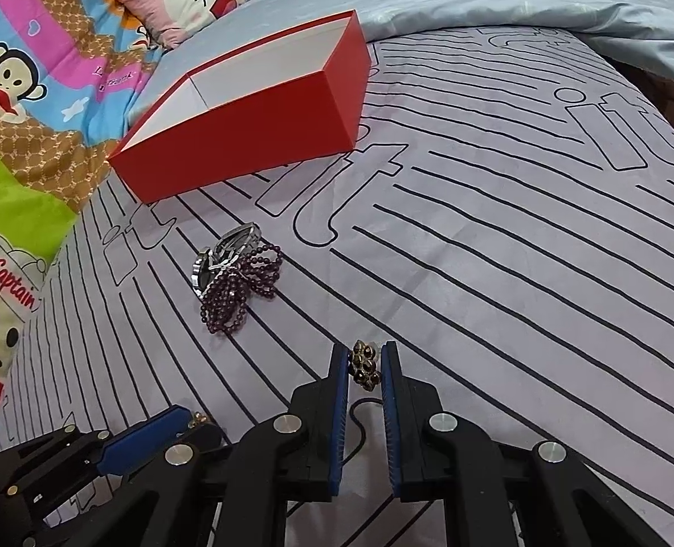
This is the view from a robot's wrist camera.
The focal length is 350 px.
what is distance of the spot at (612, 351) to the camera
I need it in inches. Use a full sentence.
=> Relative to the camera, the spot at (612, 351) sits at a depth of 4.4 in.
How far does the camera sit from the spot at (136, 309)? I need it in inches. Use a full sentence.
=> The camera sees the spot at (136, 309) at a depth of 9.2 in.
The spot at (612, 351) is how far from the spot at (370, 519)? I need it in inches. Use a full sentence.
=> The 3D distance between the spot at (370, 519) and the spot at (612, 351) comes to 4.7 in.
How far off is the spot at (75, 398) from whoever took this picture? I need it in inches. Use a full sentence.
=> The estimated depth of the spot at (75, 398) from the camera is 8.2 in.
